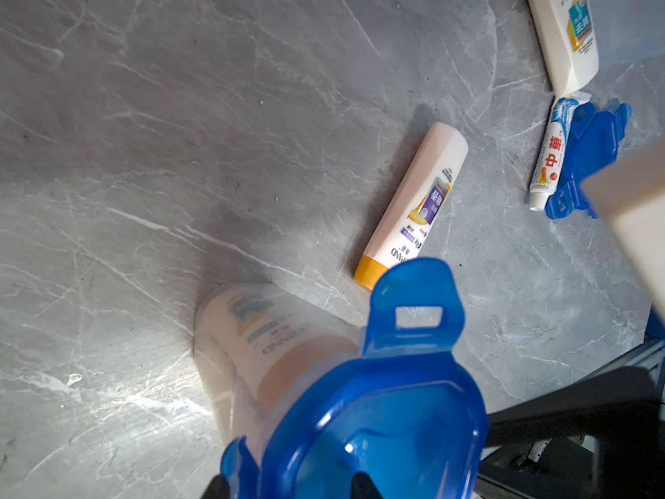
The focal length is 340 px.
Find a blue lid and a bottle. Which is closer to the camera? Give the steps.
Blue lid: pixel (390, 417), depth: about 9.8 cm
Bottle: pixel (397, 240), depth: about 23.9 cm
Compare the depths: 9.8 < 23.9
Closer to the camera: blue lid
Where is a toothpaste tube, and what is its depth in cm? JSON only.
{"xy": [544, 184], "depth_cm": 30.9}
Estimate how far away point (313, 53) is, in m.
0.209
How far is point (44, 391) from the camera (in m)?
0.188
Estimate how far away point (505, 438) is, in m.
0.126
